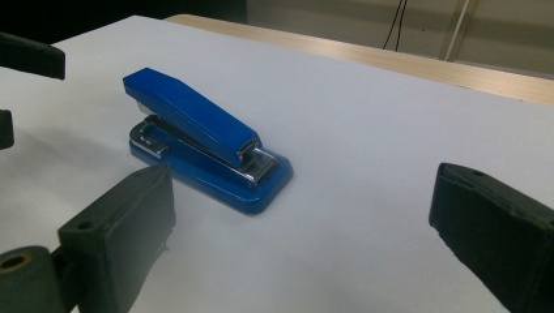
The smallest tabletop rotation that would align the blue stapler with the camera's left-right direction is 28 deg.
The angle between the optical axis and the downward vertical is 47 deg.
